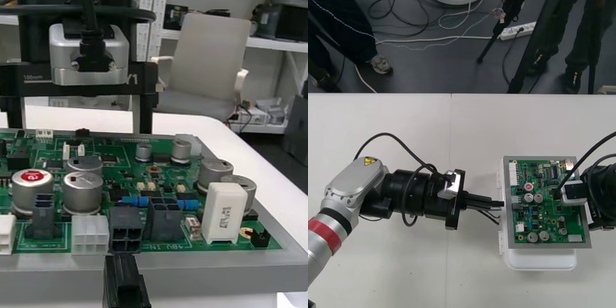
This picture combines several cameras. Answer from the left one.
Verify: the spot at pixel (297,24) has smaller depth from the camera than the white block seen at (224,213). Reply YES or NO. NO
I want to know how far the black socket seen at (127,227) is from the camera. Give it in inches. 5.2 in
Tell me the distance between the black socket seen at (127,227) and the white block seen at (224,213). Give it in inches. 1.6 in
please estimate depth for the spot at pixel (264,82)
Give it in inches. 129.6 in
For the spot at pixel (134,138) and the spot at pixel (274,127), which is farther from the camera? the spot at pixel (274,127)
Order the spot at pixel (283,268) and the spot at pixel (196,56) by distance to the camera: which is closest? the spot at pixel (283,268)
So how far away from us is the spot at pixel (262,278) in this picture? Give it in inches. 5.6 in
